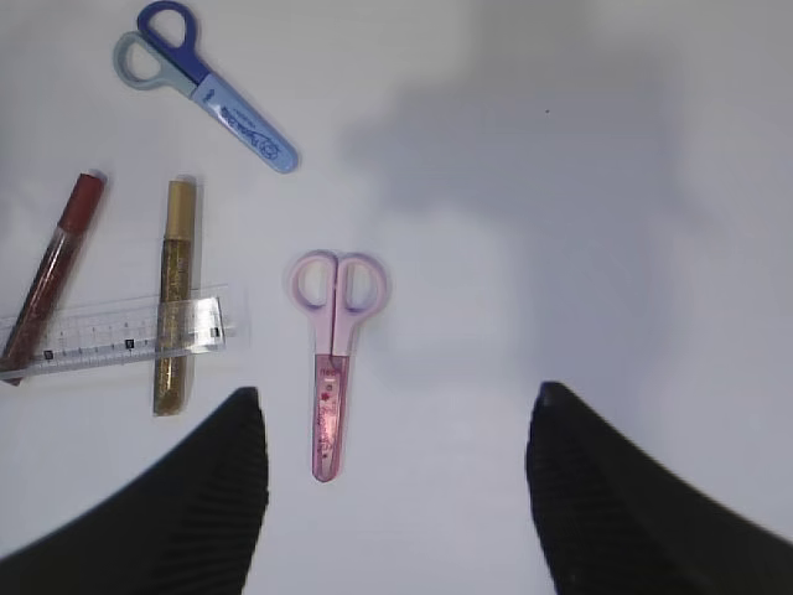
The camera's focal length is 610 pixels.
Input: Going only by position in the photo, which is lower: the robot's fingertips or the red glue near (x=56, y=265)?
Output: The robot's fingertips
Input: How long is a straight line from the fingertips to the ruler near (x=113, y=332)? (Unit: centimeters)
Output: 27 cm
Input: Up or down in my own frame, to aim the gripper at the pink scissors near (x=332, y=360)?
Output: Down
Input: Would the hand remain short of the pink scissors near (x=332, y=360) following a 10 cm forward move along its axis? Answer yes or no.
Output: Yes
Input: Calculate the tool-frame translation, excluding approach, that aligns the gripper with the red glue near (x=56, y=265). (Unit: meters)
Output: Left: 0.19 m, then down: 0.07 m
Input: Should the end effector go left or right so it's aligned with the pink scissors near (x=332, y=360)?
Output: Left
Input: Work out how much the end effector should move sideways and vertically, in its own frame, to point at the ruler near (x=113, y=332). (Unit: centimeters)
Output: Left: 15 cm, then down: 10 cm
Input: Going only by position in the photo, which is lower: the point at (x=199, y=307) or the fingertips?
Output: The fingertips
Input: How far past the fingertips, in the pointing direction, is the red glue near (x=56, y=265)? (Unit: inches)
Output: 9 in
